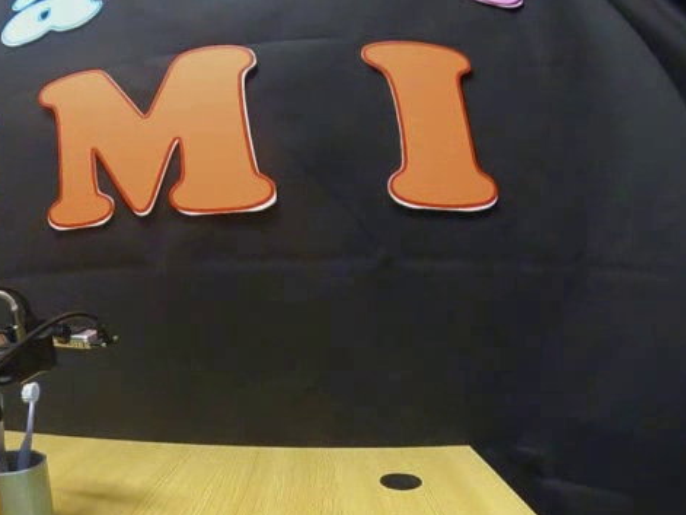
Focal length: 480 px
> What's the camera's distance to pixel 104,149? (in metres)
About 0.637 m
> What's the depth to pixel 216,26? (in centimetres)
About 65.2 cm
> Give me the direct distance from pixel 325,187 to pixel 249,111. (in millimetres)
About 162 mm
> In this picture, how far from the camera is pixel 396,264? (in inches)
About 25.6 in
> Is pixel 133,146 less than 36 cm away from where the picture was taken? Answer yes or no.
No
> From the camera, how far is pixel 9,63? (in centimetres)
About 64.0 cm
